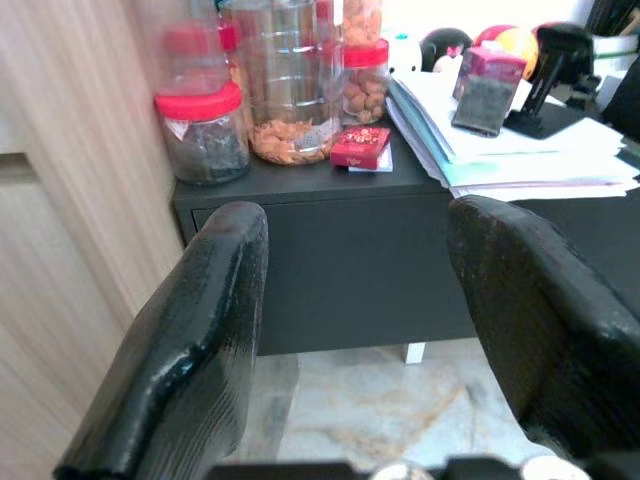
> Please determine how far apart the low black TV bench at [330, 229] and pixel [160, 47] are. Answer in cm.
Close to 28.8 cm.
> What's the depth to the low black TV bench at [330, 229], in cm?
About 52.9 cm from the camera.
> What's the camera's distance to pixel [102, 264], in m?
Looks like 0.336 m.
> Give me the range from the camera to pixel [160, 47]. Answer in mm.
It's 446 mm away.
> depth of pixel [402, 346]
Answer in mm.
Close to 936 mm.
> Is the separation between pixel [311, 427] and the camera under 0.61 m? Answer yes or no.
No.
